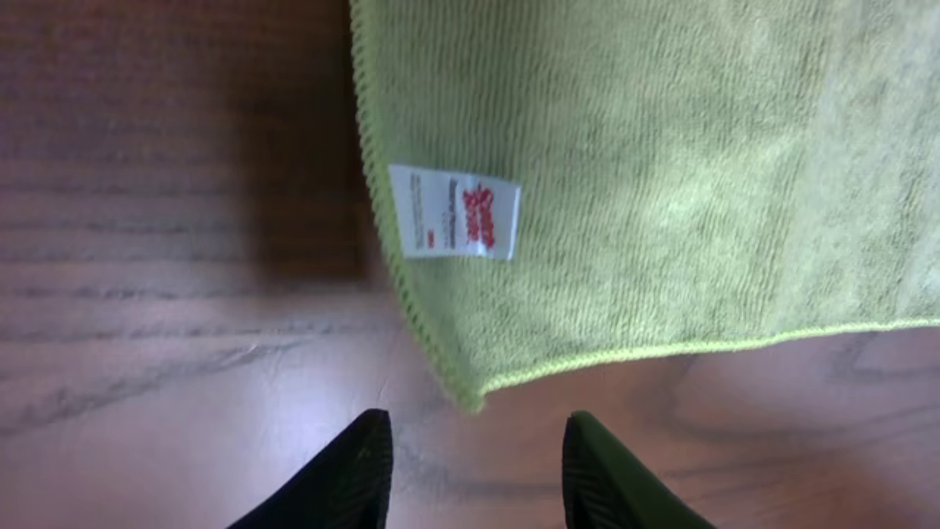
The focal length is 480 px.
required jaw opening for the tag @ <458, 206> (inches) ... 0.8
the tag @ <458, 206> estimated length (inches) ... 1.3
